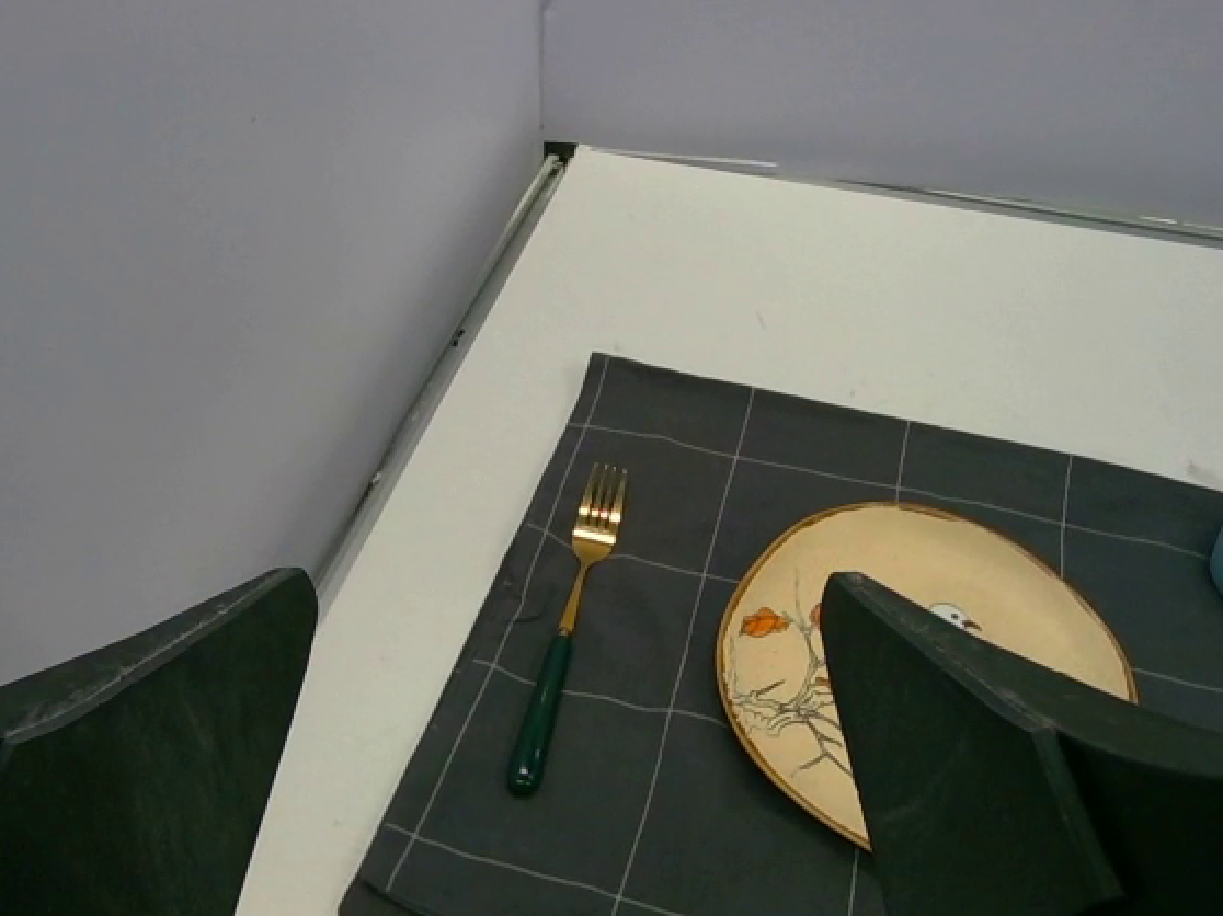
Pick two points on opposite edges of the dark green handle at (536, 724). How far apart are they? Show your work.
Actual size ≈ 8.2 cm
Edge pixels: (520, 795), (557, 635)
Apparent size = sqrt((557 - 520)^2 + (795 - 635)^2) = 164 px
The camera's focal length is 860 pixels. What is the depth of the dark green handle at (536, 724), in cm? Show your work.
Depth = focal length * actual size / apparent size = 860 * 8.2 / 164 = 43.0 cm
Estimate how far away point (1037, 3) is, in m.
0.615
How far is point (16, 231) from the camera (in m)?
0.275
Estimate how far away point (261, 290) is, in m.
0.414
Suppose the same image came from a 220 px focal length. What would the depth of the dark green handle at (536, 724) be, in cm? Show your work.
Depth = focal length * actual size / apparent size = 220 * 8.2 / 164 = 11.0 cm
